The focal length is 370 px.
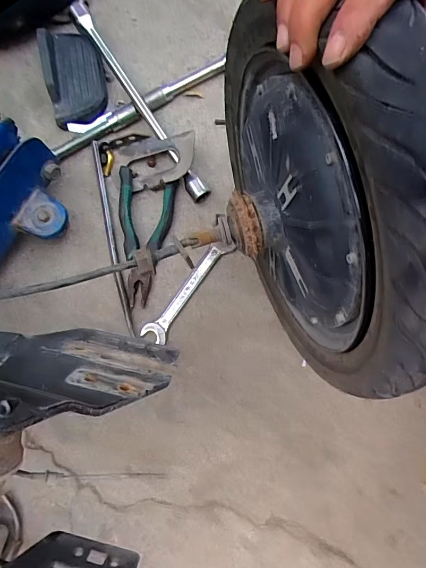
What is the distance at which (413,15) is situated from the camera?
184mm

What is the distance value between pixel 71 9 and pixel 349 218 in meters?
0.54

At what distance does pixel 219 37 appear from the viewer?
0.57m

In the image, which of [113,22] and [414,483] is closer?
[414,483]

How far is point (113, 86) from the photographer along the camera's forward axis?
0.55m

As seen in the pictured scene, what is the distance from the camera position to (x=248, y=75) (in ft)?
1.10

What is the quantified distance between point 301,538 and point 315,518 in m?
0.03

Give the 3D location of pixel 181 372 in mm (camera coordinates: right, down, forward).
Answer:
(-40, 116, 486)

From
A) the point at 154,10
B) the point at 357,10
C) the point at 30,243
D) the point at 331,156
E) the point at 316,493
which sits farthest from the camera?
the point at 154,10

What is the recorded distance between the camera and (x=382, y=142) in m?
0.18

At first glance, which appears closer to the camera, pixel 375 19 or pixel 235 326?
pixel 375 19

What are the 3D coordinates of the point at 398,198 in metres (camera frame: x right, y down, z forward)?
(0.090, -0.042, 0.182)

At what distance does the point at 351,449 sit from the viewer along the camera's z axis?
46.7cm

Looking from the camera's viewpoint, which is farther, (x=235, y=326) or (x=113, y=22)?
(x=113, y=22)

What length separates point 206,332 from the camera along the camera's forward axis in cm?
50.0

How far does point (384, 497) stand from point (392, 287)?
0.38 m

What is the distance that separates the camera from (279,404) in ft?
1.58

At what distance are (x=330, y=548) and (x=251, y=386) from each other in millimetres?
208

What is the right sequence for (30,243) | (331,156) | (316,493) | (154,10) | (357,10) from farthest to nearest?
(154,10)
(30,243)
(316,493)
(331,156)
(357,10)

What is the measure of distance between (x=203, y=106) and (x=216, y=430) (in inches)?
17.94

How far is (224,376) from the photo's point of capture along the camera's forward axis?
1.609ft

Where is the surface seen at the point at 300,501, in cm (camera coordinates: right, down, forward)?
(10.7, 26.4, 45.5)

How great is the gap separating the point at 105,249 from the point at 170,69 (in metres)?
0.29
